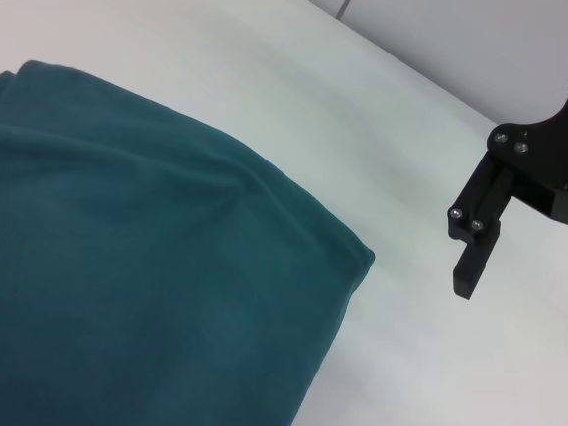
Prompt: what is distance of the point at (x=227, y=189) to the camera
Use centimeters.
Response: Approx. 39.6 centimeters.

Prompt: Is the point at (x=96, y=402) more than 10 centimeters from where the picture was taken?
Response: Yes.

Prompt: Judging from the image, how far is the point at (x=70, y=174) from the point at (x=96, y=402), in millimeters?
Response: Approx. 142 millimeters.

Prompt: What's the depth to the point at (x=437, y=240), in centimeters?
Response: Approx. 48.9 centimeters.

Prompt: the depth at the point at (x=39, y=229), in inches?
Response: Approx. 12.4 inches.

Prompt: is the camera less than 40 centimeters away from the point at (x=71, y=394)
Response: Yes.

